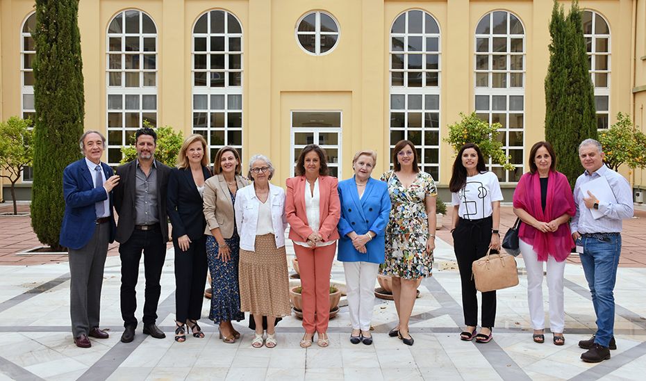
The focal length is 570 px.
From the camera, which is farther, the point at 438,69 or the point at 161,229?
the point at 438,69

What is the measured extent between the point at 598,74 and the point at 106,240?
67.4ft

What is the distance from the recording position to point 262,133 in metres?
20.1

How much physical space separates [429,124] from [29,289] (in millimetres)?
15657

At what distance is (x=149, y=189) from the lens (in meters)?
5.30

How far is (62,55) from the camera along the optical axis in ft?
34.7

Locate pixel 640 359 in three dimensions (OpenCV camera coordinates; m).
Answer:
(2.70, 1.43, 4.88)

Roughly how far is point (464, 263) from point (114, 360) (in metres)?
3.20

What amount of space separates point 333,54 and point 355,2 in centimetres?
206

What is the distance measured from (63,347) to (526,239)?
4.34 m

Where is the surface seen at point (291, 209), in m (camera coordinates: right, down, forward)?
(-0.28, 0.17, 5.17)

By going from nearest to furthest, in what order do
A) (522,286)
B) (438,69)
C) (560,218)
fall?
(560,218), (522,286), (438,69)

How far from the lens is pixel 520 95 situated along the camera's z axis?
20.8 metres

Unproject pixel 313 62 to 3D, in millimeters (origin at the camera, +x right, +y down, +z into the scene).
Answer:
(-331, -4502, 20250)

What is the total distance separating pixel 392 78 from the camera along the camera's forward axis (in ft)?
67.8

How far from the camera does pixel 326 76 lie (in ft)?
66.4

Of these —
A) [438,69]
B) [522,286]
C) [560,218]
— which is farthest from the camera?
[438,69]

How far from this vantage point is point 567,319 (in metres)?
6.14

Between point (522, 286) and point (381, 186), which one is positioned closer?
point (381, 186)

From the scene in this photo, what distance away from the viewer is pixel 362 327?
5.33 meters

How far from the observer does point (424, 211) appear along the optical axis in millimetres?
5391

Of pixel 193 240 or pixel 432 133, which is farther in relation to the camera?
pixel 432 133

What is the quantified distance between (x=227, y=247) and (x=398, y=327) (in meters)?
1.83
